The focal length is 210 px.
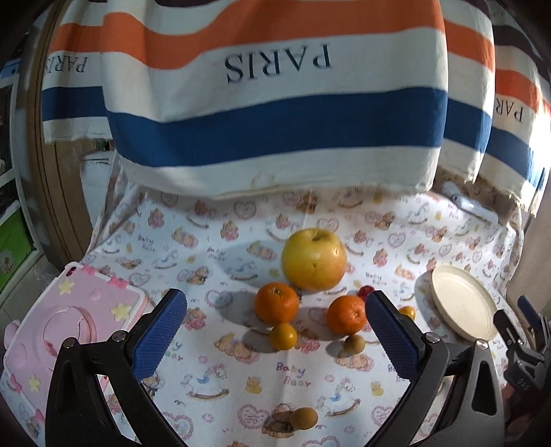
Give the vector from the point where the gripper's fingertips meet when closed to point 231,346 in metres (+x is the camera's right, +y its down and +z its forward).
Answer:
(-0.045, 0.090, 0.067)

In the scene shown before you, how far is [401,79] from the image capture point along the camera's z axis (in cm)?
14.6

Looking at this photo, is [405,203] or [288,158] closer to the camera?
[288,158]

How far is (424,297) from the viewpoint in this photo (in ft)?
0.92

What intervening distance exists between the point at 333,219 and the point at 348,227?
0.03 m

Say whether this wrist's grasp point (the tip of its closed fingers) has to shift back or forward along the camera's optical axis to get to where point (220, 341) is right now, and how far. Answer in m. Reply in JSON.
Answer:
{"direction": "forward", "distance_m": 0.069}

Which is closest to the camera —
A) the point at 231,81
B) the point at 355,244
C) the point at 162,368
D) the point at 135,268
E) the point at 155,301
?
the point at 162,368

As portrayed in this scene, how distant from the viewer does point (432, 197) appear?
283mm

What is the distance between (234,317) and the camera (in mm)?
231

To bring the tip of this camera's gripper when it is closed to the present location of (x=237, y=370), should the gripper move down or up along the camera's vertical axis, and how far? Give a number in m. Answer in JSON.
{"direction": "down", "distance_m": 0.106}

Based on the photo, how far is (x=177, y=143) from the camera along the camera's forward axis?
0.21 meters

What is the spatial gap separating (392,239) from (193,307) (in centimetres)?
32.7

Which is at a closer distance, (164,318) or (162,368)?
(164,318)

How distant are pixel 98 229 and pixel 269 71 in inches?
15.07

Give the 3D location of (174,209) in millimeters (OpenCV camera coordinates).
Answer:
(-166, -33, 322)

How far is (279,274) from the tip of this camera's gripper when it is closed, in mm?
177

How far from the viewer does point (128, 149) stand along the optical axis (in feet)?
0.63

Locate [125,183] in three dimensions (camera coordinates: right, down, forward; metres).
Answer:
(-0.266, -0.082, 0.304)

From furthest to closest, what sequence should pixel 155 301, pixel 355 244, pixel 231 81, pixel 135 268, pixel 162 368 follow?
pixel 355 244, pixel 135 268, pixel 155 301, pixel 231 81, pixel 162 368

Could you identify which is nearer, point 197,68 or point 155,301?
point 197,68

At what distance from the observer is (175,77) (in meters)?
0.18

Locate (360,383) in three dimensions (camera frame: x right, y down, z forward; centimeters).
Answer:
(9.1, 16.4, 16.7)

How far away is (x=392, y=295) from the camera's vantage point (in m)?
0.29

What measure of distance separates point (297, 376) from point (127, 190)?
0.38m

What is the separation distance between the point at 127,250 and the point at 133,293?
0.13 meters

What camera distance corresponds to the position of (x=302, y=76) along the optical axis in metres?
0.19

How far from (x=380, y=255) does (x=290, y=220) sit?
6.79 inches
